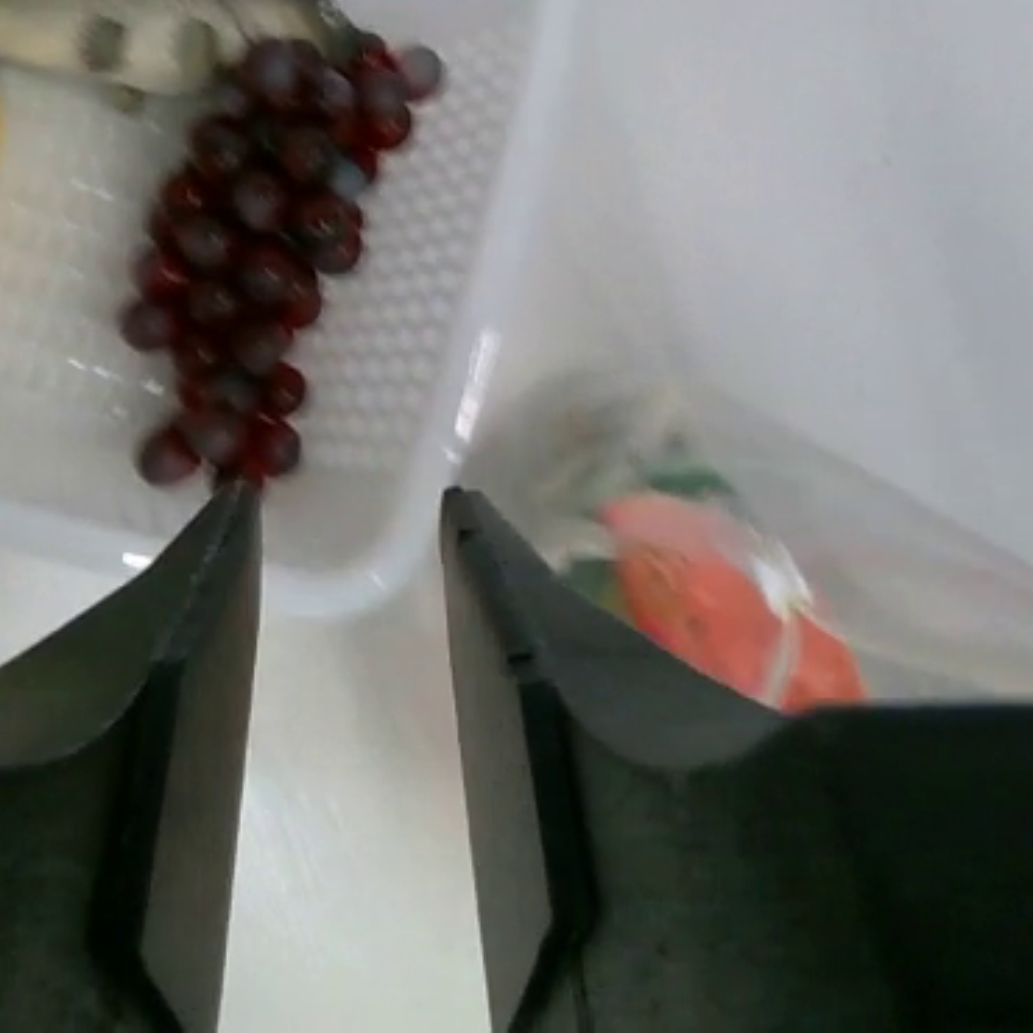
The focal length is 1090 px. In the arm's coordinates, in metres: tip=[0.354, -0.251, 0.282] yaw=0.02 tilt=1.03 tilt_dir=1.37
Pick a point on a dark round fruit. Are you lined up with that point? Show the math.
Dark round fruit: pixel (166, 462)
Going straight down, the gripper lands at: (147, 509)
Error right in the image ≈ 0.007 m
Error up in the image ≈ 0.016 m
Image right, in the arm's axes = (cos(yaw), sin(yaw)) = (cos(0.02), sin(0.02)) = (1.000, 0.020)
Image up, in the arm's axes = (-sin(yaw), cos(yaw)) = (-0.020, 1.000)
Move = error right · image right + error up · image up = 0.007 · (1.000, 0.020) + 0.016 · (-0.020, 1.000) = (0.007, 0.016) m
Target = tip + move = (0.354, -0.251) + (0.007, 0.016) = (0.361, -0.235) m
Distance to move = √(0.007² + 0.016²) = 0.017 m
Lined up (within 0.02 m)? 0.017 < 0.02, so yes
